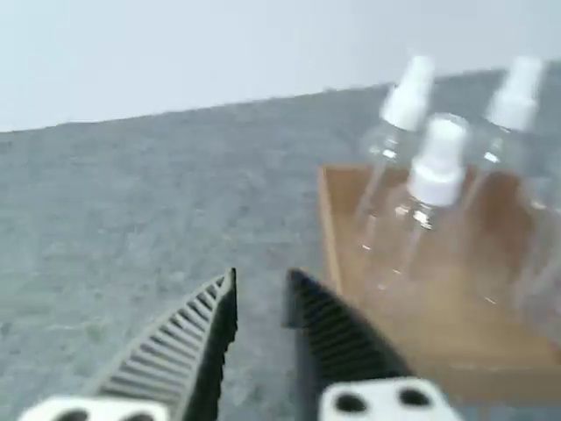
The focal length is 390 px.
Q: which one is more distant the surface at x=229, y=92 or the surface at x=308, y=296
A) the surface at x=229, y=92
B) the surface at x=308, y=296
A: A)
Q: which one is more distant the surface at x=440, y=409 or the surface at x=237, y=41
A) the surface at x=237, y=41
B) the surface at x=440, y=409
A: A)
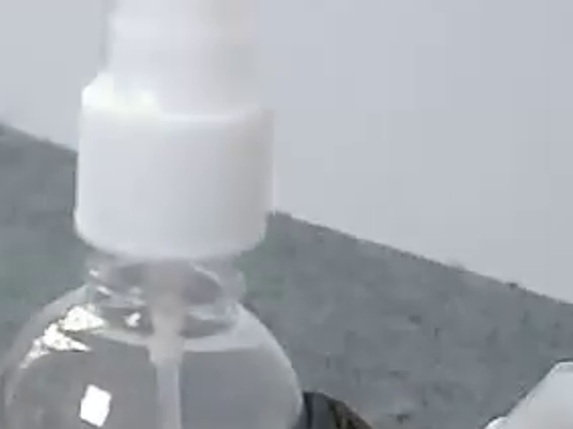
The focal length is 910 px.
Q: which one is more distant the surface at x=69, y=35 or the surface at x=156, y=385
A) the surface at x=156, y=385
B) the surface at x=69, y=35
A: B)
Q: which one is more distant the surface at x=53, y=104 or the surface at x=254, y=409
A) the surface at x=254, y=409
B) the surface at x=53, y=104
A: B)
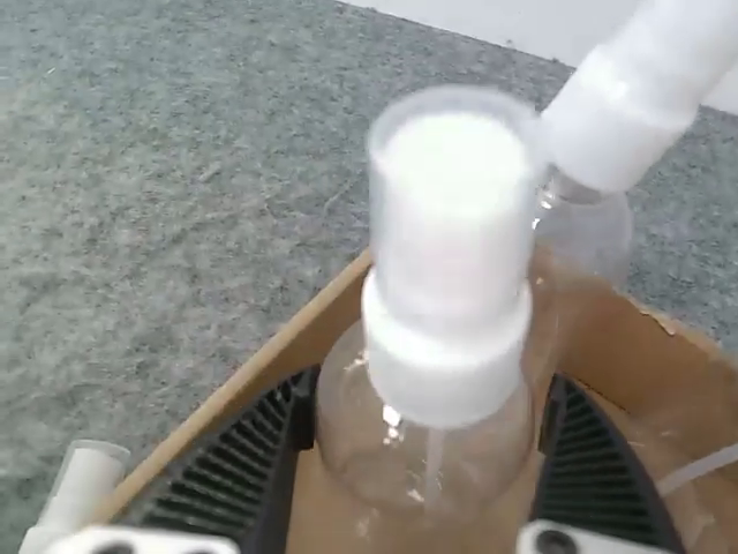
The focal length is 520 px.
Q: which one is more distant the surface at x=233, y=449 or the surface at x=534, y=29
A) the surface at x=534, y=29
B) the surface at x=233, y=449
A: A)
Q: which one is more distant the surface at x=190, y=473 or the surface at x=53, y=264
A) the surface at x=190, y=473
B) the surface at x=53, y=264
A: B)
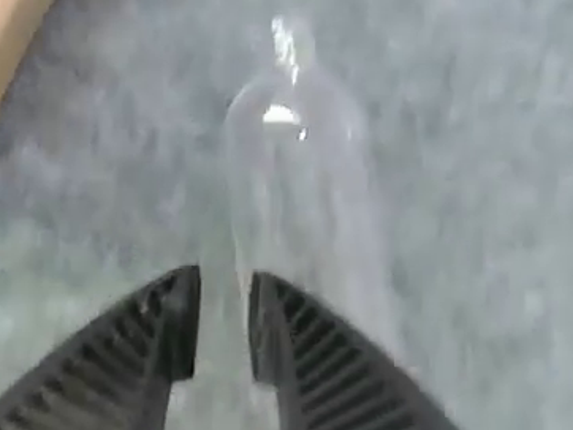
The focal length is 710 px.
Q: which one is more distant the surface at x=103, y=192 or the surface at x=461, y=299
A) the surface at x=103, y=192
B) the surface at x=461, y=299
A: B)
